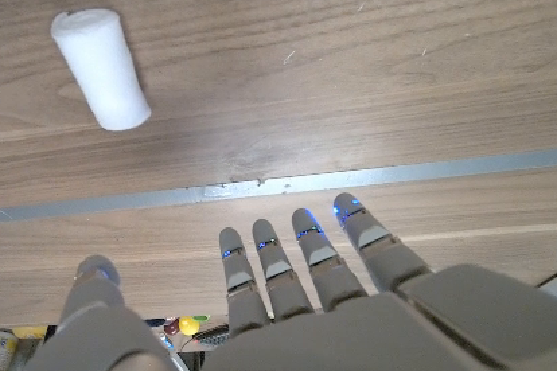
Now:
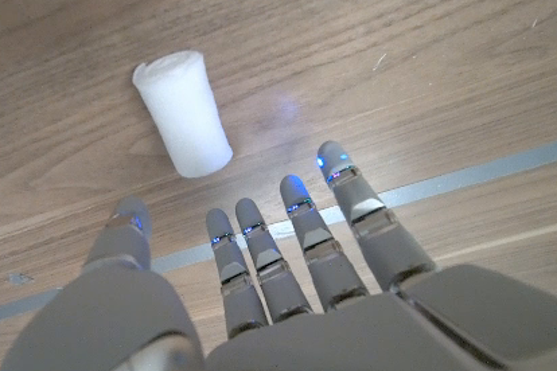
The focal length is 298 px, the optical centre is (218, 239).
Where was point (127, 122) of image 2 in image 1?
[54, 65]
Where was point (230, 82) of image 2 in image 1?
[152, 47]
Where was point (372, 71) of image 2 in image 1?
[282, 65]
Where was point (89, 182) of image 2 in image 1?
[19, 114]
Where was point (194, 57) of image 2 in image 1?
[109, 18]
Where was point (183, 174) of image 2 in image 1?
[105, 126]
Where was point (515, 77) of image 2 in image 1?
[409, 96]
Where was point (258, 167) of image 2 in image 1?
[182, 131]
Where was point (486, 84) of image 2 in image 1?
[384, 97]
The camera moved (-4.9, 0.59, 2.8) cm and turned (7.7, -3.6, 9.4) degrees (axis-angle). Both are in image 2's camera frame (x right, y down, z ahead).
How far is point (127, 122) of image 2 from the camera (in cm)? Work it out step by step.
Same point in image 1: (54, 65)
Lens distortion: small, but non-square pixels can throw off triangulation
Depth by eye ≈ 17.3 cm
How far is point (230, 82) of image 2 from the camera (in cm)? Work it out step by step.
Same point in image 1: (152, 47)
Lens distortion: small, but non-square pixels can throw off triangulation
Depth by eye ≈ 16.4 cm
